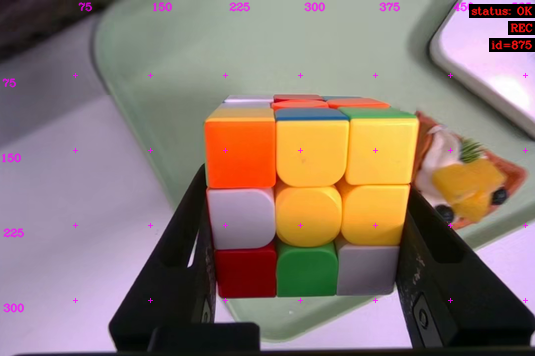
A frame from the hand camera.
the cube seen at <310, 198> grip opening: 21 millimeters.
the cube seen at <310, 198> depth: 99 millimeters.
